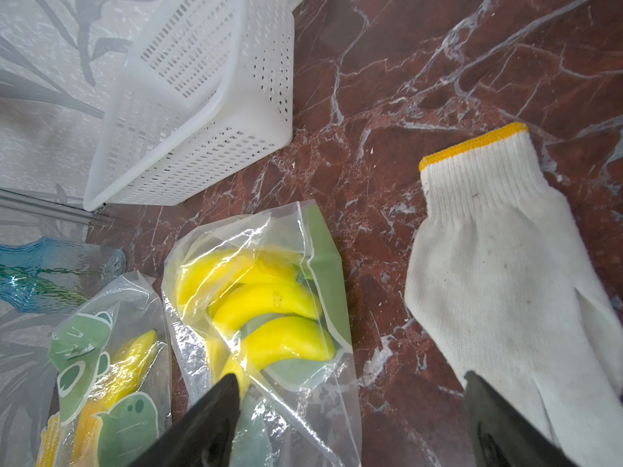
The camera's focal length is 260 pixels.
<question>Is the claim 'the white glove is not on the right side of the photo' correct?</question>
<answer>no</answer>
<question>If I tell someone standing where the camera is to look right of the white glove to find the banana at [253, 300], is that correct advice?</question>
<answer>no</answer>
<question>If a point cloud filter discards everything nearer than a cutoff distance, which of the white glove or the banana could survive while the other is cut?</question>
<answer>the banana</answer>
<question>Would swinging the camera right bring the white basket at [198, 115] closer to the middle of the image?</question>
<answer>no</answer>
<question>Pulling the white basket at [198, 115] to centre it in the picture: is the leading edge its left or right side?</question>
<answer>right</answer>
